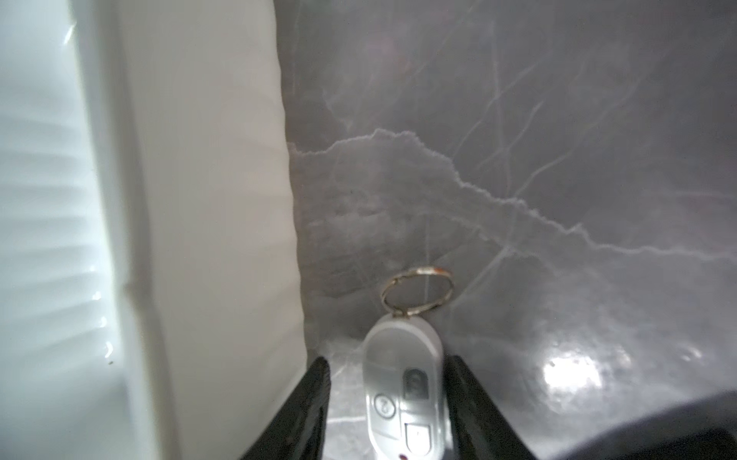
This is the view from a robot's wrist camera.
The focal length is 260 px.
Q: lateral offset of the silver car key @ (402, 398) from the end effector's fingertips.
right by 0.8 cm
